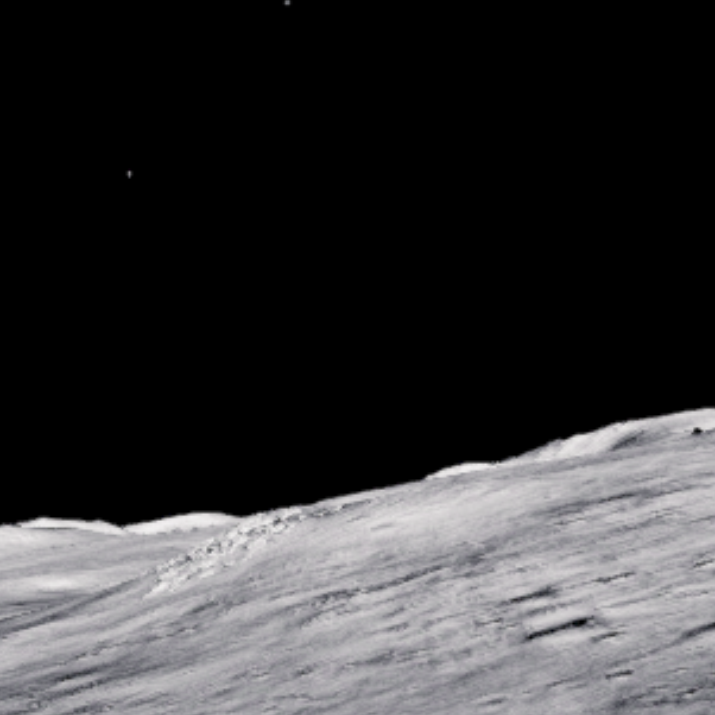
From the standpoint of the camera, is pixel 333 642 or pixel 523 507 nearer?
pixel 333 642

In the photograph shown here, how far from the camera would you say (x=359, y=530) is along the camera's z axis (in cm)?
3555

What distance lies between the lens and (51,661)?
26741 millimetres

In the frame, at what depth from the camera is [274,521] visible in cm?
4368

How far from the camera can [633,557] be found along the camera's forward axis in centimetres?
2232

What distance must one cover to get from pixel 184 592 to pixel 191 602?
143 inches

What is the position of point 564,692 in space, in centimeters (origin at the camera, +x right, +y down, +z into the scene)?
(348, 605, 1392)

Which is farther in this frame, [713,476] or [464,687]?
[713,476]

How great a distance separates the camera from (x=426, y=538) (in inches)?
1261

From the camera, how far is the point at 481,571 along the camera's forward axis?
24.8 meters

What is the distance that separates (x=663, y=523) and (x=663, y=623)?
32.3 ft

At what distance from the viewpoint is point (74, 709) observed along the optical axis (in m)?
19.6

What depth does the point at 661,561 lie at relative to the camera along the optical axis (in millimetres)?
21096

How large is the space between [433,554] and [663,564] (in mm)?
9787

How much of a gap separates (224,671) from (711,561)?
41.3 ft

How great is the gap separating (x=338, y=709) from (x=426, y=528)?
59.9 feet

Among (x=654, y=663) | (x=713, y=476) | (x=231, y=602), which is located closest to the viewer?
(x=654, y=663)

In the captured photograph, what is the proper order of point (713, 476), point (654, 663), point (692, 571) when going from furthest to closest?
point (713, 476), point (692, 571), point (654, 663)

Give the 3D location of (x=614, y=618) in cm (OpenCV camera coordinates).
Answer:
(532, 583, 1735)

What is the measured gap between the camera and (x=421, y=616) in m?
21.0

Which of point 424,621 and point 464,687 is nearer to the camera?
point 464,687

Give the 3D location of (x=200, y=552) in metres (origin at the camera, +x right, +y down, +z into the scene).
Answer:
(-9.28, 11.59, 42.21)

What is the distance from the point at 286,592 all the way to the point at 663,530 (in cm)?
1293
